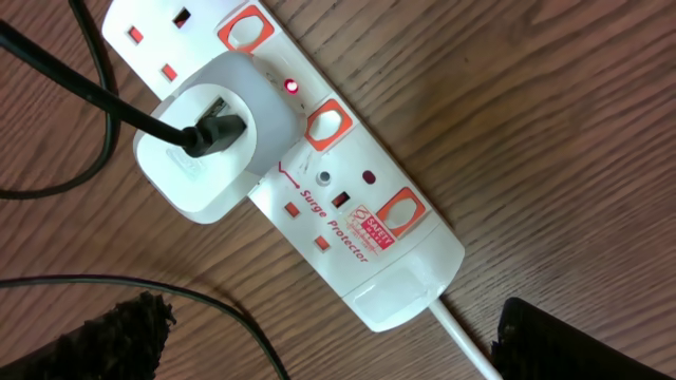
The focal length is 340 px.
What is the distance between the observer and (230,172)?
0.434ft

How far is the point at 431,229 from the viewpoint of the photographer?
6.50 inches

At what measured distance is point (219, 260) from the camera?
210 mm

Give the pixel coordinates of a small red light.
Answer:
(290, 87)

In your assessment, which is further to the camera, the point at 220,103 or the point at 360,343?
the point at 360,343

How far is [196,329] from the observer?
22.6 cm

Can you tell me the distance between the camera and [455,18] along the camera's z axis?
16.0 cm

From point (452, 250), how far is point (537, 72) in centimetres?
9.4

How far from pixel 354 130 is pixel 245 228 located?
0.297ft

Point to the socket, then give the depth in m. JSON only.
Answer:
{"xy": [349, 201], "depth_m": 0.162}

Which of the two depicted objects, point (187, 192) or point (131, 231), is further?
point (131, 231)

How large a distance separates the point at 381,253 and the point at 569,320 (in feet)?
0.397

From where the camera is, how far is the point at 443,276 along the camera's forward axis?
0.548ft

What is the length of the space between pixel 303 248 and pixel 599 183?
0.153m

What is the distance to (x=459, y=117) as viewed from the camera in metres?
0.172

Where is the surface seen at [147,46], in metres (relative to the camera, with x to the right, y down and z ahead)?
(-0.086, -0.065, 0.156)

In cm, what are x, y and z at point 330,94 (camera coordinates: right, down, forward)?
(-0.2, -4.3, 15.8)

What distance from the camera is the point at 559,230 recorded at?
180 mm

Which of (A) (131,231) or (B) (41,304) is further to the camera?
(B) (41,304)

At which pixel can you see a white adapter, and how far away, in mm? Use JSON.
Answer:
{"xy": [200, 184], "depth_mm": 138}
